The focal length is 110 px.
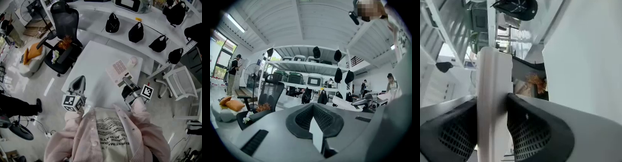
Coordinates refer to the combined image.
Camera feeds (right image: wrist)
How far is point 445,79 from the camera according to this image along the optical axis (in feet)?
13.212

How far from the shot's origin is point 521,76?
1126mm

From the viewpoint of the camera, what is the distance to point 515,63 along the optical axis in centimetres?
93.7

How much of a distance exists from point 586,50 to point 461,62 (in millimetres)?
1401

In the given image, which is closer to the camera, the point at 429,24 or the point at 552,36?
the point at 552,36

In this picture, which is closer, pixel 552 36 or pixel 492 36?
pixel 552 36

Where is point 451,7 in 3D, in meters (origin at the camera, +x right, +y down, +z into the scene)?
(-0.638, -0.647, 0.796)

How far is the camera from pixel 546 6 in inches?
26.75

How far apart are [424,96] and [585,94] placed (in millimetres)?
3333

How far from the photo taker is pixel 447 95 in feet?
13.602

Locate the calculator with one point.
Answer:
(494, 104)

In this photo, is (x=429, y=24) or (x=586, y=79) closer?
(x=586, y=79)

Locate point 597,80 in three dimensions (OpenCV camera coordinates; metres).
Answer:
(0.227, 0.010, 0.339)

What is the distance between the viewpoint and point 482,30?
3.057ft

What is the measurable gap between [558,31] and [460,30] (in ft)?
3.838

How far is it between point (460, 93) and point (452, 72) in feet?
3.220

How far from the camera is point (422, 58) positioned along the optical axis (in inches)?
92.47

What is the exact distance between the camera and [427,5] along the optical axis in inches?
24.10
